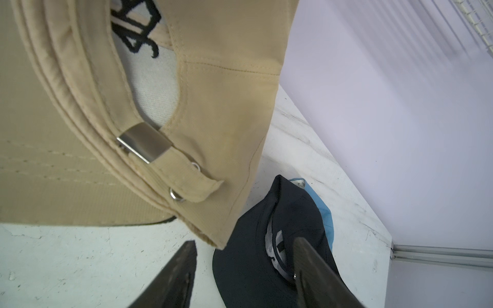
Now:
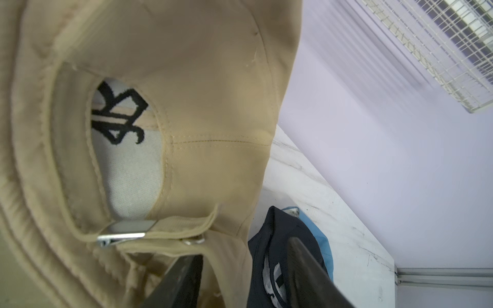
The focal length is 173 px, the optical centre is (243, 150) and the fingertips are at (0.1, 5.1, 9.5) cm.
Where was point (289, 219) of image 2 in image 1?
[294, 190]
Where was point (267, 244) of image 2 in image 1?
[271, 211]
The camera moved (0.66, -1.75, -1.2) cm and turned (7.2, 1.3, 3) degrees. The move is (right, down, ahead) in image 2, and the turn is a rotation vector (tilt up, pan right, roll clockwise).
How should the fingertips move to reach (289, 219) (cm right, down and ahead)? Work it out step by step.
Match in image 1: (294, 190)
Lens distortion: small, but non-square pixels can throw off triangulation
Depth ≈ 30.5 cm
Right of the camera ≈ 8.1 cm
Down from the camera ≈ 11.5 cm
From the fingertips = (right, down, depth) - fingertips = (8.1, 11.5, 30.5) - (0.1, 5.1, 9.5) = (8.0, 6.4, 21.0) cm
Between the fingers? no
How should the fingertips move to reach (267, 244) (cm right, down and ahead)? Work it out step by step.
Match in image 1: (271, 211)
Lens distortion: small
With the camera's turn undone = (271, 211) rotated by (-7.2, -1.3, -3) degrees = (272, 235)
Parallax in y = 235 - 244 = -9 px, too small to triangulate
Depth ≈ 28.2 cm
Right of the camera ≈ 4.0 cm
Down from the camera ≈ 14.4 cm
From the fingertips = (right, down, depth) - fingertips = (4.0, 14.4, 28.2) - (0.1, 5.1, 9.5) = (3.9, 9.3, 18.7) cm
Between the fingers? no
